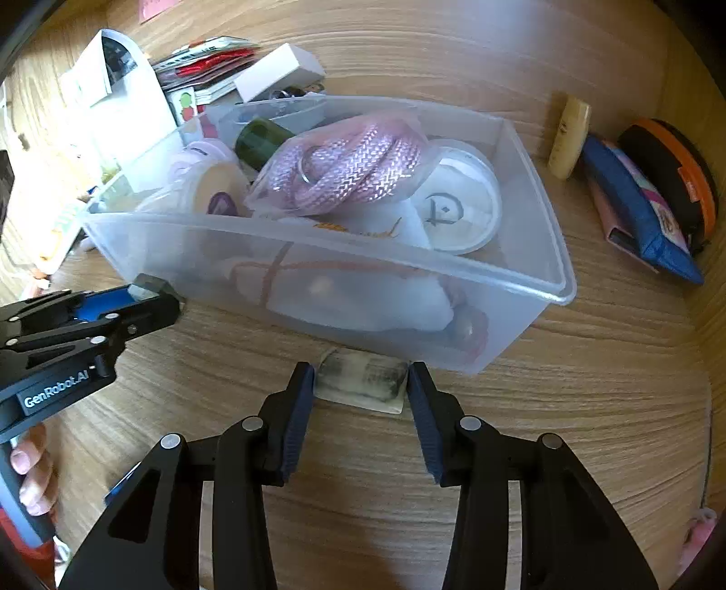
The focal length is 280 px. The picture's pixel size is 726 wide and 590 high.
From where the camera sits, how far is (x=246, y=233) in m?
0.081

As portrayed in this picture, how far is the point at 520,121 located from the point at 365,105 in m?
0.207

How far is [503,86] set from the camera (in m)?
0.210

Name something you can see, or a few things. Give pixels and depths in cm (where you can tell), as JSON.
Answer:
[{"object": "beige stick", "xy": [567, 132], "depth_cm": 19.2}, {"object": "orange-black case", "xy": [681, 182]}, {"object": "smudged white eraser", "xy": [361, 384], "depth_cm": 11.6}, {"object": "blue pouch", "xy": [645, 213]}]

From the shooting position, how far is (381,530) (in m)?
0.086

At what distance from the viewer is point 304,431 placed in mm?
93

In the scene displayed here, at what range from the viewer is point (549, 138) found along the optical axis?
0.239m

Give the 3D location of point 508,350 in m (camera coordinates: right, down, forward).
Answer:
(0.077, 0.026, 0.130)

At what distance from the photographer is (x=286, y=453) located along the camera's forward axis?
0.067 meters

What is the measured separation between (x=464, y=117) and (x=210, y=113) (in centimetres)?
21.6

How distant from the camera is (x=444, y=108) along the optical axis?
0.502 ft

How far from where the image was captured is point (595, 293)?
148 mm

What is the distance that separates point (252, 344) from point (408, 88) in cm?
29.9

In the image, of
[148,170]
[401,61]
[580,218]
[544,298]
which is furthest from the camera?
[401,61]

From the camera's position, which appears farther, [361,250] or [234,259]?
[234,259]

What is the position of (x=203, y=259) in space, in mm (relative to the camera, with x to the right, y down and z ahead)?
(-69, -18, 109)

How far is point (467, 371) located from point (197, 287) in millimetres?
149

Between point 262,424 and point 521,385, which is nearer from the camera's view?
point 262,424
